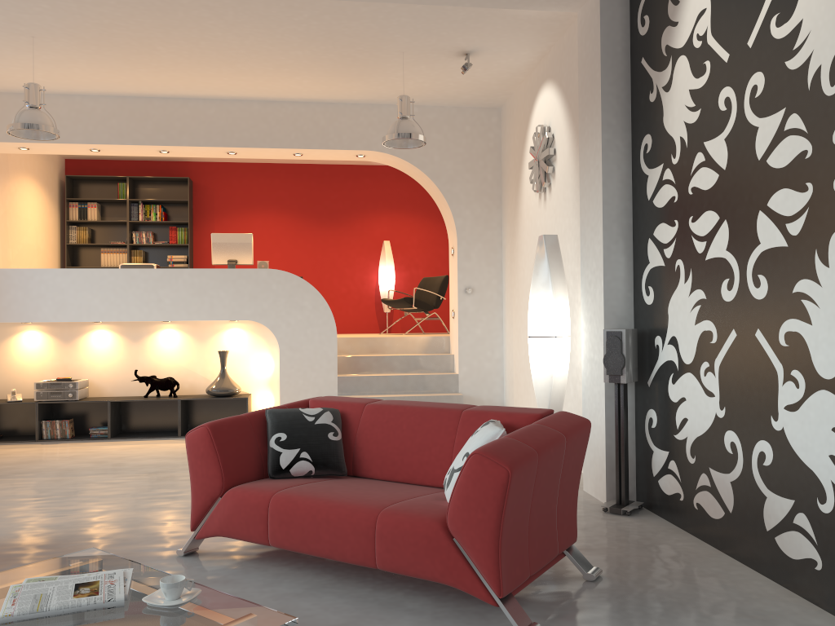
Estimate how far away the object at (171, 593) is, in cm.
228.7
